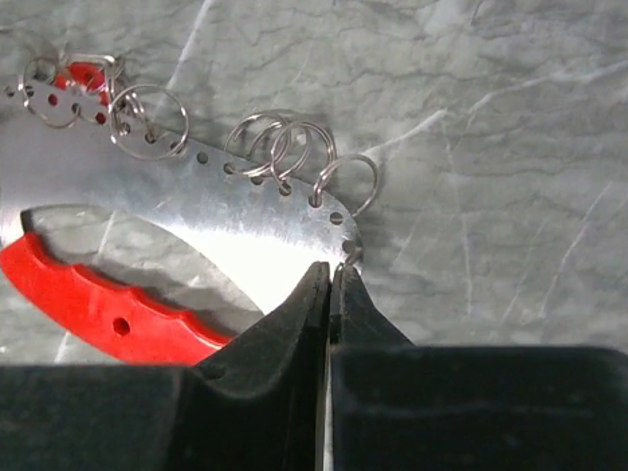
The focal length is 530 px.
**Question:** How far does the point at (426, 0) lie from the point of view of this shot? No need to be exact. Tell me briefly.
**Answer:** Maybe 15 centimeters.

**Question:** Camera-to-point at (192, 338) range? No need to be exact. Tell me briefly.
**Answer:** About 19 centimeters from the camera.

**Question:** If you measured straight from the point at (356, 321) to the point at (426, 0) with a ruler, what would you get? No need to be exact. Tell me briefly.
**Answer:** ~11 centimeters

